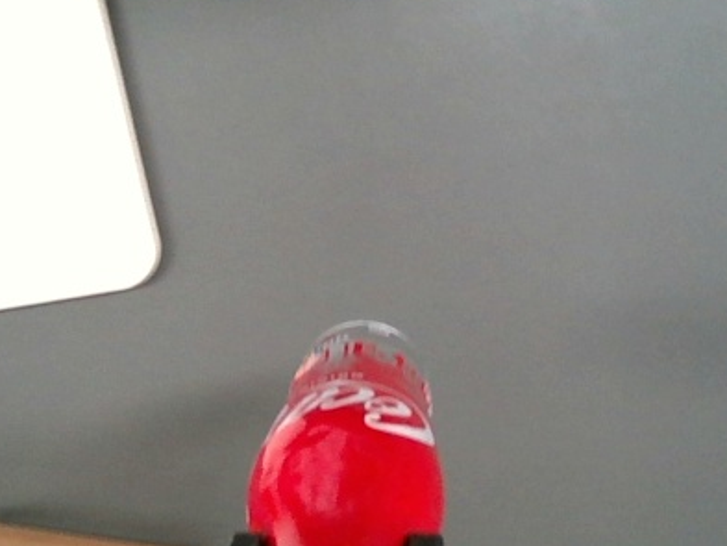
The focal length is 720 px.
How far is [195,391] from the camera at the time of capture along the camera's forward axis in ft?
1.92

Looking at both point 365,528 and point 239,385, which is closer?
point 365,528

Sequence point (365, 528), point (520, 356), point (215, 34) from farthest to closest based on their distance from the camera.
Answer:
point (520, 356) → point (215, 34) → point (365, 528)

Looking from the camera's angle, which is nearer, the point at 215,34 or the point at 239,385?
the point at 215,34

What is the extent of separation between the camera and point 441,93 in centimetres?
55.1

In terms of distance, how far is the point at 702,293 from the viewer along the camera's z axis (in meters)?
0.57

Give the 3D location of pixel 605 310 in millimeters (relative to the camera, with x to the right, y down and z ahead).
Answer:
(197, 31, 577)

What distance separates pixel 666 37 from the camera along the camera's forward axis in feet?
1.79

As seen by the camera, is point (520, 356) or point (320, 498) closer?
point (320, 498)

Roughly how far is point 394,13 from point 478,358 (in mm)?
274

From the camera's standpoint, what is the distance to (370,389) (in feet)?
0.60

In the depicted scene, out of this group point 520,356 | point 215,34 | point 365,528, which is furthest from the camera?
point 520,356

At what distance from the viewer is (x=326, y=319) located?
0.58m

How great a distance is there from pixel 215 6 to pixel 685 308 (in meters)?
0.44

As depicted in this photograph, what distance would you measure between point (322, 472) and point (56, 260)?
1.577 feet

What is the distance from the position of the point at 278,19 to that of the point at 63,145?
0.19 m

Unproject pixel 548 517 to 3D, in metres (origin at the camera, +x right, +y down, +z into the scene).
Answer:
(0.161, 0.213, 0.605)

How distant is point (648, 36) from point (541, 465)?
1.154 ft

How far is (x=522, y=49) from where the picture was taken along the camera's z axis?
0.55 m

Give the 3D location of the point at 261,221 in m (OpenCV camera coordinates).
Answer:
(-0.080, -0.040, 0.565)

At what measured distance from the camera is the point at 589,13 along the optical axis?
21.36 inches

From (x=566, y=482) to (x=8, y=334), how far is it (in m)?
0.48

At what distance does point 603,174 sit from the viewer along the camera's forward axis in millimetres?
560
